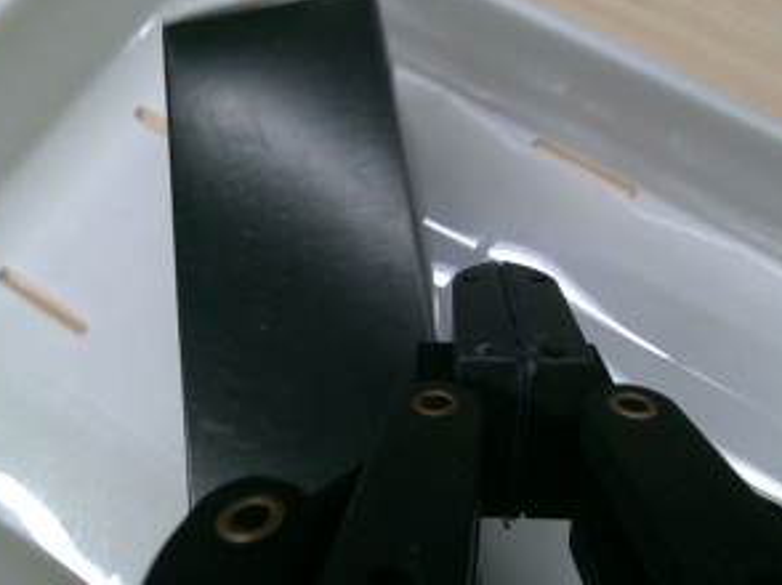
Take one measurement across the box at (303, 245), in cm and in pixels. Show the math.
Real size ≈ 5.0 cm
Edge pixels: (177, 253), (418, 239)
Size in pixels = √((418 − 177)² + (253 − 239)²) = 241 px
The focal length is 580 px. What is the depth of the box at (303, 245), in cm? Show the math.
Depth = focal length × real size / size in pixels = 580 × 5.0 / 241 = 12.0 cm
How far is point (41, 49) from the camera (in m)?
0.178
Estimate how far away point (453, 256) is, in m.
0.173
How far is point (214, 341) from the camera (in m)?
0.116
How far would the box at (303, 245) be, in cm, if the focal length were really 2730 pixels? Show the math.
Depth = focal length × real size / size in pixels = 2730 × 5.0 / 241 = 56.6 cm
